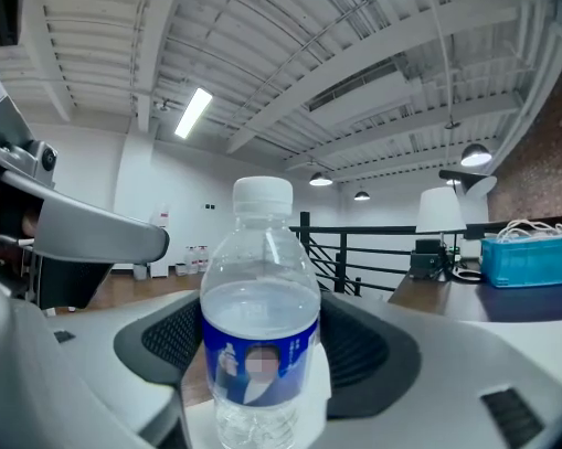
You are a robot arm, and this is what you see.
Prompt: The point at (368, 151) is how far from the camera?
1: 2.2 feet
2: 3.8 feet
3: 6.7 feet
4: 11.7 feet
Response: 4: 11.7 feet

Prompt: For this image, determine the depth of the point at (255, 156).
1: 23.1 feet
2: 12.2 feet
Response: 2: 12.2 feet

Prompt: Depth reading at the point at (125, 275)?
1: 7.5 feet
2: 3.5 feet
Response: 1: 7.5 feet

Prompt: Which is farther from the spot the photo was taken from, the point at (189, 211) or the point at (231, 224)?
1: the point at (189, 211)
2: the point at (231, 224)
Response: 2: the point at (231, 224)

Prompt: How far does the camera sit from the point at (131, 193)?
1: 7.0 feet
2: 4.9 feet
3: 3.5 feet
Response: 1: 7.0 feet

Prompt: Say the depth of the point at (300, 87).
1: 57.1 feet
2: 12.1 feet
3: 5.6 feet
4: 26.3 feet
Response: 3: 5.6 feet

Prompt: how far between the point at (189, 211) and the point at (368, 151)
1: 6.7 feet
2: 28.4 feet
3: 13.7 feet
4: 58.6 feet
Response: 3: 13.7 feet

